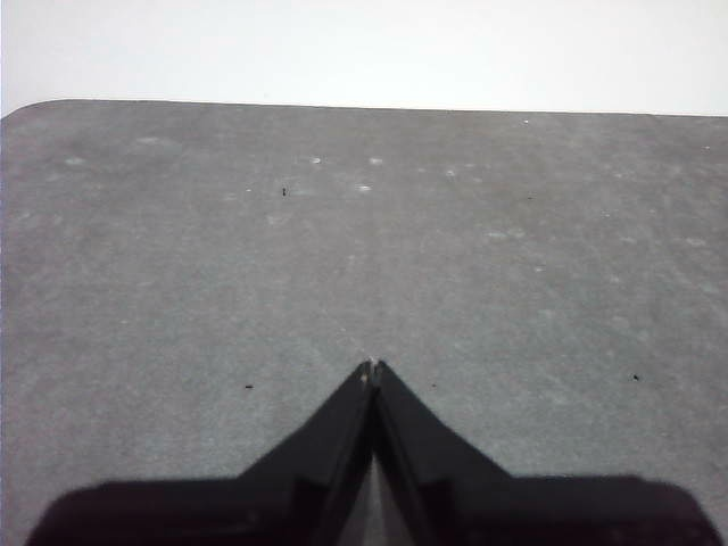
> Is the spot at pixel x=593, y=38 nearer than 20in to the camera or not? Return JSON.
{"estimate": false}
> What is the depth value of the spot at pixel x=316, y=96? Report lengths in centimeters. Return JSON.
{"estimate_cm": 70.5}
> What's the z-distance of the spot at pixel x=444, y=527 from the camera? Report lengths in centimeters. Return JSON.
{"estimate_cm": 6.2}
